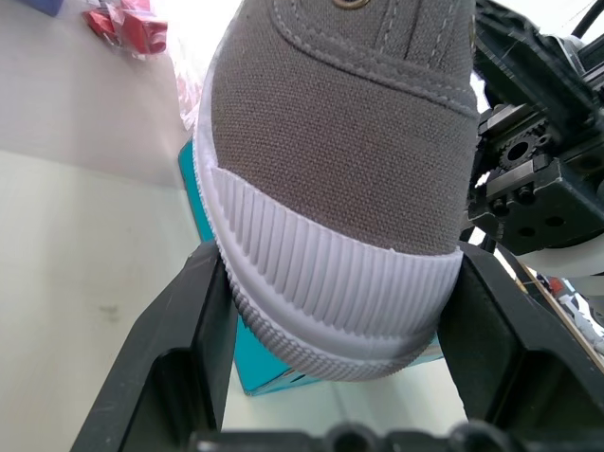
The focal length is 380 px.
Q1. What depth does the camera see the ribbed toe cap at (350,301) at? Answer in a sentence.
A1. It's 2.6in away.

Q2. From the camera's point of view, which is nearer: the point at (303,406) or the point at (181,95)? Tell me briefly.
A2. the point at (303,406)

Q3. Distance, the ribbed toe cap at (350,301) to the point at (383,41)? Tell me briefly.
A3. About 1.9in, straight-line.

Q4. Depth to the point at (522,30), please. Tell me briefly.
A4. About 4.3in from the camera.

